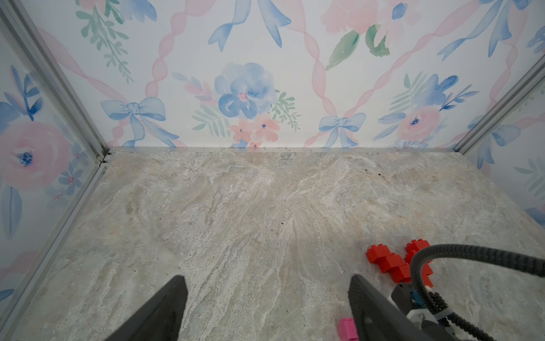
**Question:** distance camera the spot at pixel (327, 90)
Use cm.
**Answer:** roughly 50.7 centimeters

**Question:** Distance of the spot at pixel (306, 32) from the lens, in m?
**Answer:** roughly 0.417 meters

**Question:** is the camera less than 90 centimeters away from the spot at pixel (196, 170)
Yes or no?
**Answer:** yes

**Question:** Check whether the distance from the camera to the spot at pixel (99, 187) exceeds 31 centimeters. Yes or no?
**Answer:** yes

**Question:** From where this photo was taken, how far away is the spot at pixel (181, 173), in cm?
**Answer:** roughly 48.7 centimeters

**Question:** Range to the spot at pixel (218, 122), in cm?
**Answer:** roughly 53.0 centimeters

